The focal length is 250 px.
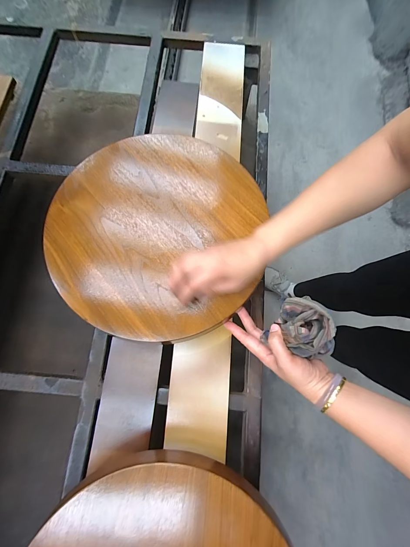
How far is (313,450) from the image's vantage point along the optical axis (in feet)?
3.42

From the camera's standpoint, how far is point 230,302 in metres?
0.43

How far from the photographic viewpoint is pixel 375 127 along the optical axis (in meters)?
1.41

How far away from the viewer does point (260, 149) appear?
63.8 cm

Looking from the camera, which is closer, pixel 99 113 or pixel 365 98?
pixel 99 113

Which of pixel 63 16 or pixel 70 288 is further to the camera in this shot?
pixel 63 16

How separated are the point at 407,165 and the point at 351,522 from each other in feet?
4.44

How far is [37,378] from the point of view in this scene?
0.48 meters

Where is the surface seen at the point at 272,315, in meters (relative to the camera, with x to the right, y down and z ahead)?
(0.325, 0.203, 1.206)

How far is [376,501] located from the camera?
1015mm

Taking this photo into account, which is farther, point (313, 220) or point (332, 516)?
point (332, 516)

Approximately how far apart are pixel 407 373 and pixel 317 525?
2.961 ft

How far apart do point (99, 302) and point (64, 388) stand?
206 millimetres

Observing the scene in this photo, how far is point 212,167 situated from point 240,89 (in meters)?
0.34

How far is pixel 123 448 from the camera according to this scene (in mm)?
445

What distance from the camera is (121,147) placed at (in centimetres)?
49.1

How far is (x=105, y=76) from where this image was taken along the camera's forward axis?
151.9cm

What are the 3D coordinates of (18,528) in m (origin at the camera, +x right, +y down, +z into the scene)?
(-0.450, 0.617, 0.602)

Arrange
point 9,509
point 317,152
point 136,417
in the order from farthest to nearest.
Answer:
1. point 317,152
2. point 9,509
3. point 136,417

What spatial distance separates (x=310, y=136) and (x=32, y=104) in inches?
53.20

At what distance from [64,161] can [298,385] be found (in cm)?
103.3

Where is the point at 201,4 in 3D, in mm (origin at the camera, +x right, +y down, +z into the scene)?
(-20, -1481, 1372)

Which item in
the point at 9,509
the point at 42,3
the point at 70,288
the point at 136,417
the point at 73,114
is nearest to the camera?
the point at 70,288
